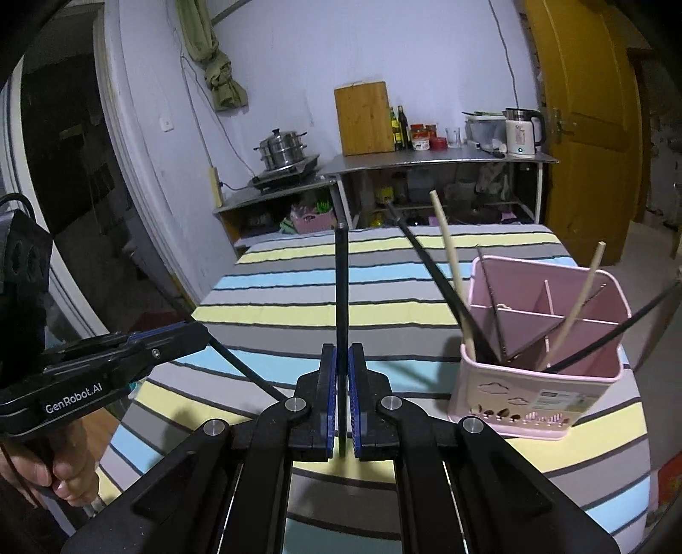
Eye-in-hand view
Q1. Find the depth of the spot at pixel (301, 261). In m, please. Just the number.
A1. 0.563

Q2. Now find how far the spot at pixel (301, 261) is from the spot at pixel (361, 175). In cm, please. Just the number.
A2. 103.4

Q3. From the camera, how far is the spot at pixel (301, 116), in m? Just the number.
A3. 1.382

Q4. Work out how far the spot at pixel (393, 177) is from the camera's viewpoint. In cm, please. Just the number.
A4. 141.0

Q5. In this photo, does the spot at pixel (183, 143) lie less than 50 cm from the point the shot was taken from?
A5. No.

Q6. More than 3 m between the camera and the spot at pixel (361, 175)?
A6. No.

